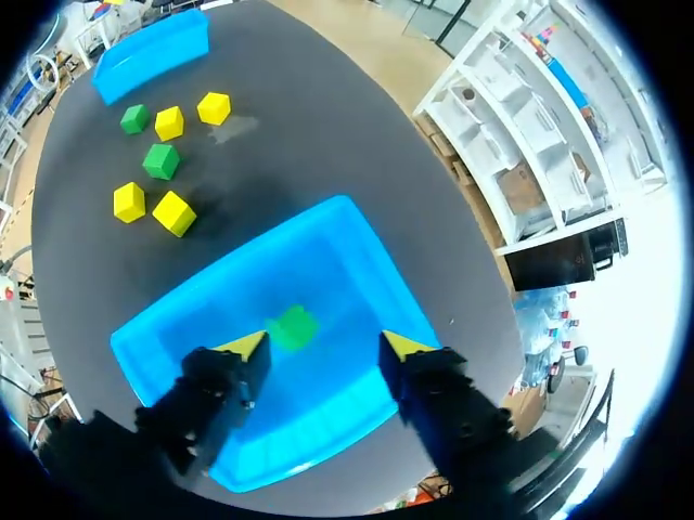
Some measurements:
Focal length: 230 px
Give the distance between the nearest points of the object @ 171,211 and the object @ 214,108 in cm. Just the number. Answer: 10.9
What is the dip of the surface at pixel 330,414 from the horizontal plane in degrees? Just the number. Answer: 83
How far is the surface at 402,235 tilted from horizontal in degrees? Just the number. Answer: 0
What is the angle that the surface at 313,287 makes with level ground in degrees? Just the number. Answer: 2
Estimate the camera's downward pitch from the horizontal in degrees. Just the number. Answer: 72
